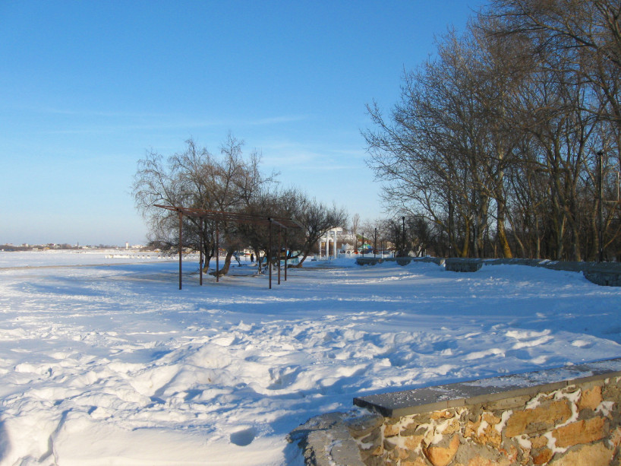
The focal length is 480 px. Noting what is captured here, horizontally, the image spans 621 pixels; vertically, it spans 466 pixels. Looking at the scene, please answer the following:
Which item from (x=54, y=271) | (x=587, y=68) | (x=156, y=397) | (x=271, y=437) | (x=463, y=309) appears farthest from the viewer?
(x=54, y=271)

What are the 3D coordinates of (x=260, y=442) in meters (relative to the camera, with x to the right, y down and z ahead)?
(-0.37, 1.54, 3.56)

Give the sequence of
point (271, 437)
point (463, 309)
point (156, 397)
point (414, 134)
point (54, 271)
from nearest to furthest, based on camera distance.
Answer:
point (271, 437), point (156, 397), point (463, 309), point (414, 134), point (54, 271)

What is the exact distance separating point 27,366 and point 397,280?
57.1ft

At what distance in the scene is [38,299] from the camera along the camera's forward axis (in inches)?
524

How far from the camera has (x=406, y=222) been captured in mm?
47625

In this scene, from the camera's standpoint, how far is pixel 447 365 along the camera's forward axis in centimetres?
595

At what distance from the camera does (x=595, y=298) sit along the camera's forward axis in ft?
33.5

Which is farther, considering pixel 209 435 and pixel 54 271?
pixel 54 271

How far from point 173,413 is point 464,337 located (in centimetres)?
487

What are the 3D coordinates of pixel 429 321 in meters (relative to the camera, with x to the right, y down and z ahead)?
(2.22, 1.66, 9.05)

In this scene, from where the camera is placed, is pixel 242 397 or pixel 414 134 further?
pixel 414 134

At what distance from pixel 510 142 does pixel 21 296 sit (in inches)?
654

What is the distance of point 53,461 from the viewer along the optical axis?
3.06 m

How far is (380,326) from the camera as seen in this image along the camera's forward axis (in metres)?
8.65

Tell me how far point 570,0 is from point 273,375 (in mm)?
12168

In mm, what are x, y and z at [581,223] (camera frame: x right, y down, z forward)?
(15037, -505, 26797)

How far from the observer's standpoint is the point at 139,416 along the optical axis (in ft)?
12.8

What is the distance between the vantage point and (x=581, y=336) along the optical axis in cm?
720

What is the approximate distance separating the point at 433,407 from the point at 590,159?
965 inches

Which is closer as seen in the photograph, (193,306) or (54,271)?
(193,306)

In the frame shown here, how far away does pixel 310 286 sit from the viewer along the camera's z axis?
61.5 feet

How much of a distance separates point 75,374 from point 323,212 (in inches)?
1300
